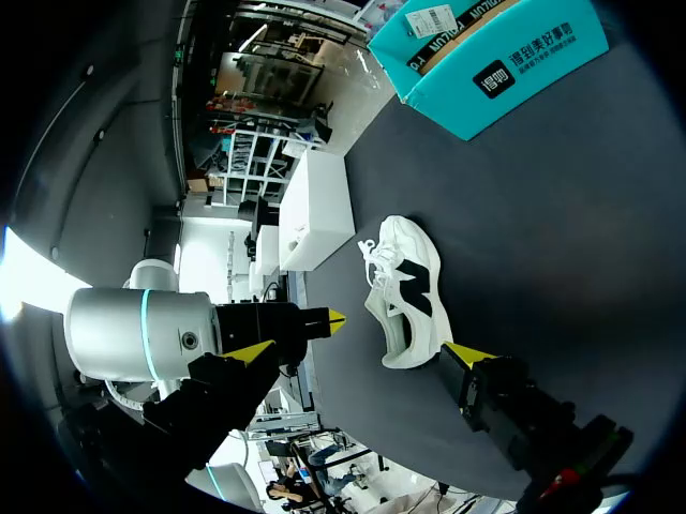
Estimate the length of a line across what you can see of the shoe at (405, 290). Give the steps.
Physical span: about 12.4 cm
Edge pixels: (368, 297), (437, 286)
Span in pixels = sqrt((437 - 368)^2 + (297 - 286)^2) = 70 px
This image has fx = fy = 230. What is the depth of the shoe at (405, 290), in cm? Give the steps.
Distance from the camera = focal length * physical span / span in pixels = 230 * 12.4 / 70 = 40.7 cm
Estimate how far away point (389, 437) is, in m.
0.468
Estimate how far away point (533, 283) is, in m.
0.239
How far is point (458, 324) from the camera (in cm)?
34.6
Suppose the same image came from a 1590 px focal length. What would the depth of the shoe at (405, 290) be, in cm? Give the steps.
Distance from the camera = focal length * physical span / span in pixels = 1590 * 12.4 / 70 = 281.7 cm
